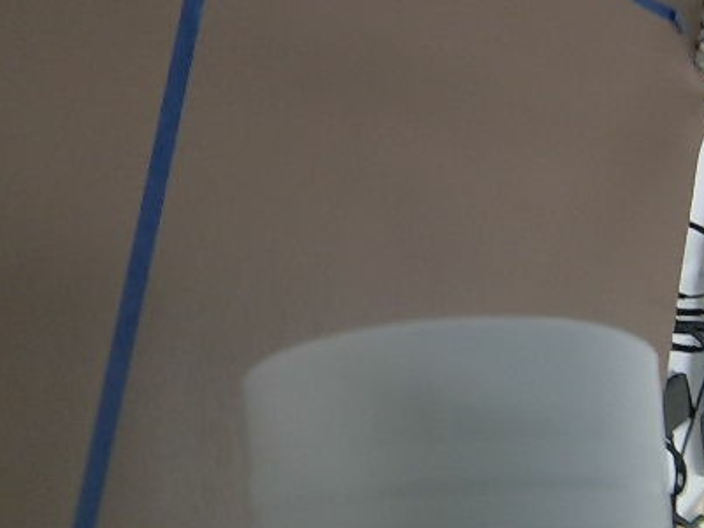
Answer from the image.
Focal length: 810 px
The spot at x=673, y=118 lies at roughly 0.578 meters from the camera.
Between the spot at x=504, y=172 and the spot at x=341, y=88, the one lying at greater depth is the spot at x=504, y=172.
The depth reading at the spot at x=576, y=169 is 0.525 meters.
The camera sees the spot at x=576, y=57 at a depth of 0.522 meters.
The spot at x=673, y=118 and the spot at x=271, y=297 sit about 0.344 meters from each other.
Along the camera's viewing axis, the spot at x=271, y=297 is 0.409 meters out.
